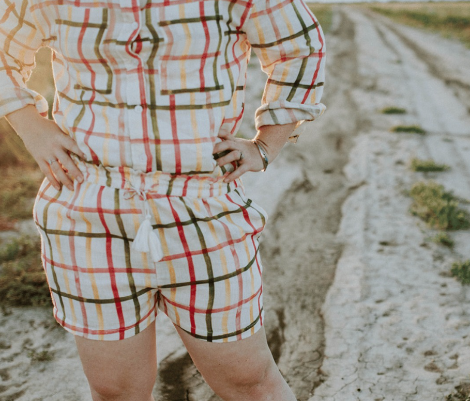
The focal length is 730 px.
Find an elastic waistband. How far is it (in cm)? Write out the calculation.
Pixel: (157, 180)
Edges: (83, 174), (241, 185)
Size in the image = √((241 - 83)² + (185 - 174)²) = 158 px
Physical size ≈ 26.5 cm
Distance from the camera = focal length × physical size / size in the image = 730 × 26.5 / 158 = 122.4 cm
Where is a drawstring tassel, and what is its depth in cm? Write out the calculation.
Pixel: (148, 240)
Edges: (147, 209), (154, 261)
Size in the image = √((154 - 147)² + (261 - 209)²) = 52 px
Physical size ≈ 8.5 cm
Distance from the camera = focal length × physical size / size in the image = 730 × 8.5 / 52 = 119.3 cm
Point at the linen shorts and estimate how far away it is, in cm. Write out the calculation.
Pixel: (131, 275)
Edges: (42, 236), (261, 271)
Size in the image = √((261 - 42)² + (271 - 236)²) = 222 px
Physical size ≈ 37.7 cm
Distance from the camera = focal length × physical size / size in the image = 730 × 37.7 / 222 = 124.0 cm
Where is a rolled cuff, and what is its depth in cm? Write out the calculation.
Pixel: (287, 114)
Edges: (255, 116), (324, 111)
Size in the image = √((324 - 255)² + (116 - 111)²) = 69 px
Physical size ≈ 12.6 cm
Distance from the camera = focal length × physical size / size in the image = 730 × 12.6 / 69 = 133.3 cm
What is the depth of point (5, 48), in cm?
126.6
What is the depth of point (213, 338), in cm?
125.3
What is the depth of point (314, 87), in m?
1.307
